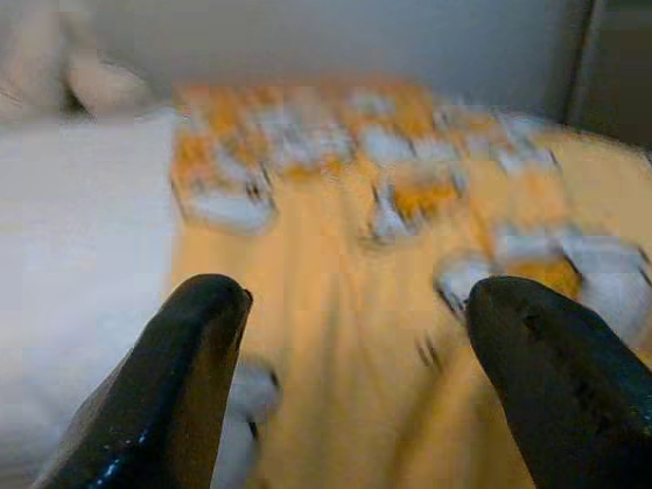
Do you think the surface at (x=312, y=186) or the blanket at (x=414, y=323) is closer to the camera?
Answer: the blanket at (x=414, y=323)
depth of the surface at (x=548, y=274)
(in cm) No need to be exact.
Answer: Looks like 50 cm.
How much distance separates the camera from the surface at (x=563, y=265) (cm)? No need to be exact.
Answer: Close to 51 cm.
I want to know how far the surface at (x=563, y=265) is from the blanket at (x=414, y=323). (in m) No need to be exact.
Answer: ~0.19 m
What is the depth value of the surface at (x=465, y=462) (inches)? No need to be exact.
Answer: I'd estimate 18 in.
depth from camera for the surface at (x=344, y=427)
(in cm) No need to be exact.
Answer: Somewhere near 44 cm.
